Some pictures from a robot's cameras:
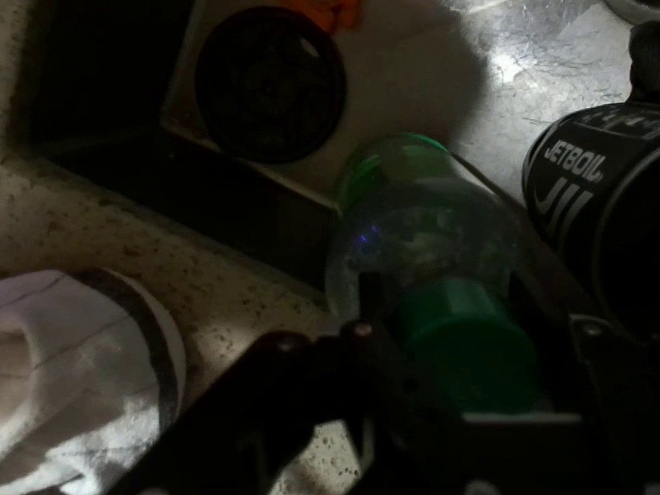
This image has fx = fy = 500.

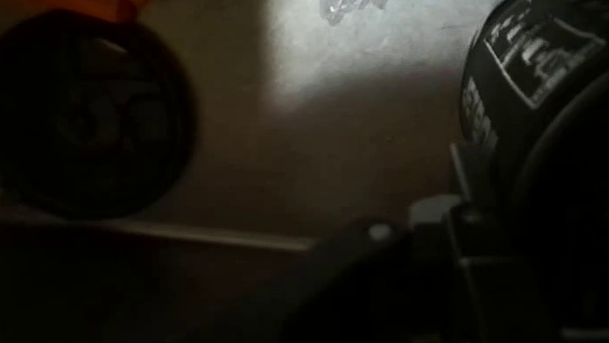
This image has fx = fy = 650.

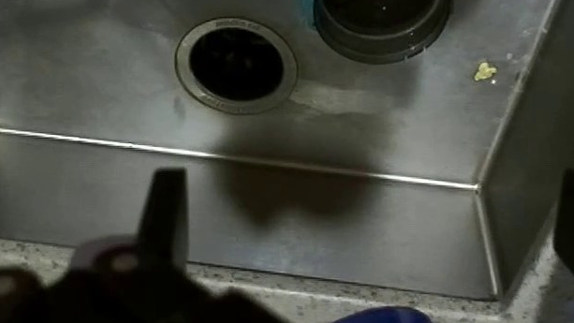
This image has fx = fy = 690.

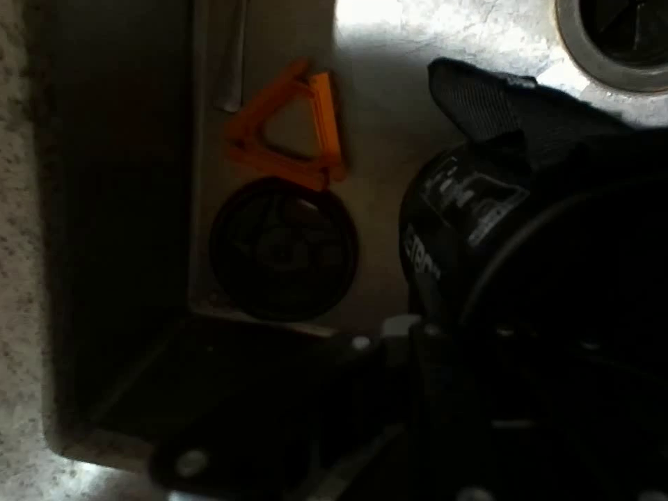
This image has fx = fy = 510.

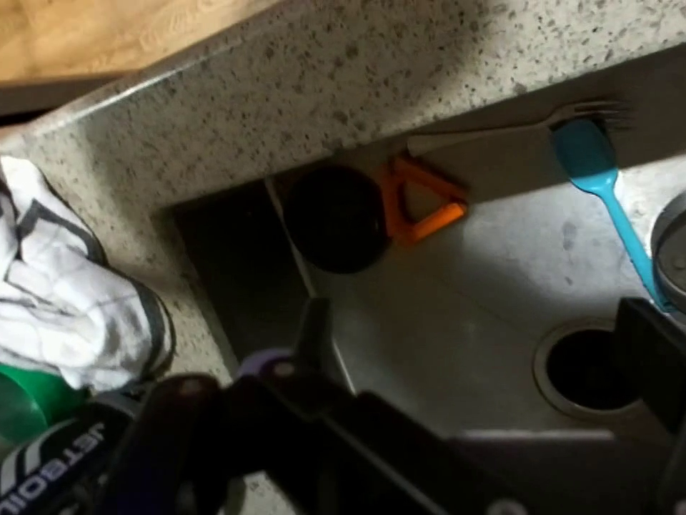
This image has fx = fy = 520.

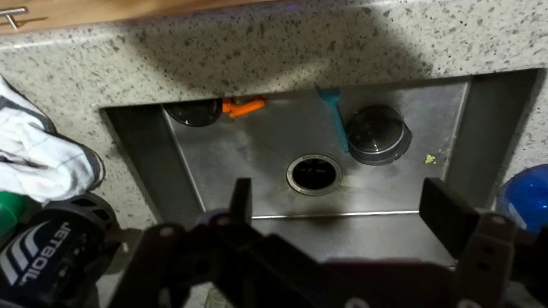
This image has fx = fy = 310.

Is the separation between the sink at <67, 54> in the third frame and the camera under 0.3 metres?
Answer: no
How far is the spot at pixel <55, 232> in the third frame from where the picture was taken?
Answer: 0.632 metres
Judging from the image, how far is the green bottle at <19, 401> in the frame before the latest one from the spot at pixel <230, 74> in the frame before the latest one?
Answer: 0.338 metres
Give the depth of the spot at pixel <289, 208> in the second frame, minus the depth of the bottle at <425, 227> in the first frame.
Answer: 0.165 metres
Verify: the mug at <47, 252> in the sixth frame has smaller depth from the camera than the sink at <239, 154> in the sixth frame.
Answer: yes
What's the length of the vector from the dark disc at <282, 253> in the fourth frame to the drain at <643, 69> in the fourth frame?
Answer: 0.257 metres
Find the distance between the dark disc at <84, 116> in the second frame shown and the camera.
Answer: 0.336 metres
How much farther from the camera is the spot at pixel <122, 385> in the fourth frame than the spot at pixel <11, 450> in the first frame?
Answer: 0.082 metres
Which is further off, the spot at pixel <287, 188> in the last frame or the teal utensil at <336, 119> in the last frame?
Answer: the spot at pixel <287, 188> in the last frame
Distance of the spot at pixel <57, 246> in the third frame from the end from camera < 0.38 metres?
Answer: yes
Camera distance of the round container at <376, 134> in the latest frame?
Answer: 0.556 metres
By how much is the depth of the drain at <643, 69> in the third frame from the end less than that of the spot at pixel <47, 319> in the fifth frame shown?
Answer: 0.100 metres
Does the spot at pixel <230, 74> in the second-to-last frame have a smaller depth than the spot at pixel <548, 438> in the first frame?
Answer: no
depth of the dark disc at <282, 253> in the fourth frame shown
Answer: 0.366 metres
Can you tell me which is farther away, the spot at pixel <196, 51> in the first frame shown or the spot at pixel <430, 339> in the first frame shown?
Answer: the spot at pixel <196, 51> in the first frame shown
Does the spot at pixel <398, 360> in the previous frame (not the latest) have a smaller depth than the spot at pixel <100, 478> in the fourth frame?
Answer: no
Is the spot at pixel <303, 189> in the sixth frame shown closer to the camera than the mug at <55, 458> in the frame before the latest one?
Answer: no
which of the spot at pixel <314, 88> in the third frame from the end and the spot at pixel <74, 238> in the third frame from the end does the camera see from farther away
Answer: the spot at pixel <314, 88> in the third frame from the end
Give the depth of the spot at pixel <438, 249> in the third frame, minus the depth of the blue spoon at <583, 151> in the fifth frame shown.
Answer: 0.261 metres
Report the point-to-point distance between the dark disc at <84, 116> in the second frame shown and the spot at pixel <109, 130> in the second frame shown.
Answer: 0.014 metres
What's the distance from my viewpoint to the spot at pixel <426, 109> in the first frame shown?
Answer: 0.360 metres
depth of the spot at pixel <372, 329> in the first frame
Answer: 0.125 metres
